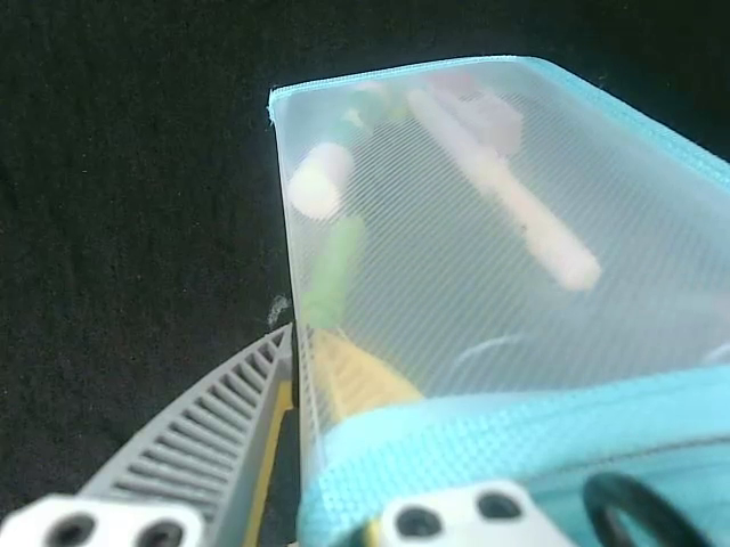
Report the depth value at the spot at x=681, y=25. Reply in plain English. Looks like 24.4 cm.
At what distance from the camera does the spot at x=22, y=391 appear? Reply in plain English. 26.5 cm or so.
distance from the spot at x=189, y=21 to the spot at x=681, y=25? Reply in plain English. I get 23.1 cm.
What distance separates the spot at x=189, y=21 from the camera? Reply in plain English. 24.1 cm.
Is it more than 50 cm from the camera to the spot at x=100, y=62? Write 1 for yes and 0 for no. 0
